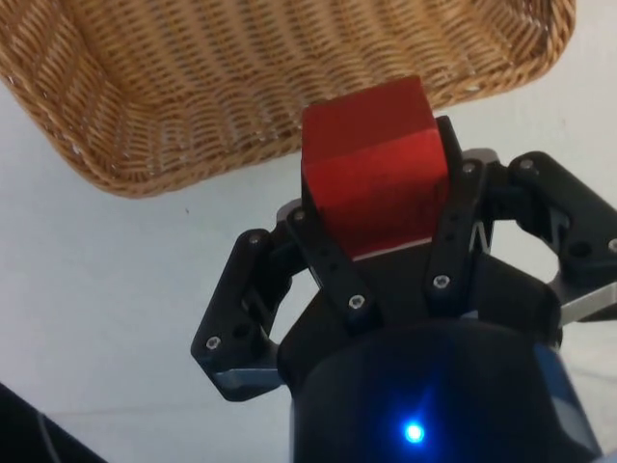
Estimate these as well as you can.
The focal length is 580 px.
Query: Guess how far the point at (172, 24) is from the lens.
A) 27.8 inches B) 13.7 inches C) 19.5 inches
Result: B)
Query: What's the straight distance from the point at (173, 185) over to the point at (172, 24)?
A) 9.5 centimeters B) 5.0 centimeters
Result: A)
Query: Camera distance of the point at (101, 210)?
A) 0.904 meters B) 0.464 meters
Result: B)
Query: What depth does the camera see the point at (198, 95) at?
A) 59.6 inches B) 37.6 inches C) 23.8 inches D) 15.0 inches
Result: D)
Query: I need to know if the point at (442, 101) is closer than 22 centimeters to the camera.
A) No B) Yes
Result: A)
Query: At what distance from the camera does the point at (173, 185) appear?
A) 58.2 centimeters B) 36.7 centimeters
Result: B)
